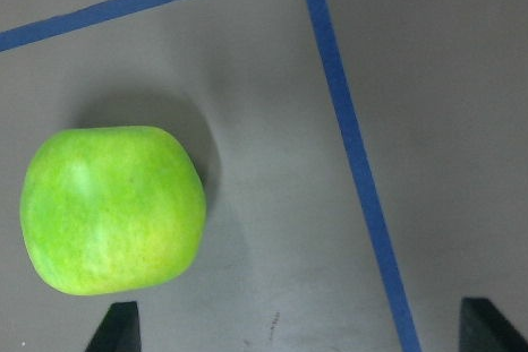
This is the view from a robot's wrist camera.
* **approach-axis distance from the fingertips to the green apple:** 50 millimeters
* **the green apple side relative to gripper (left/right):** left
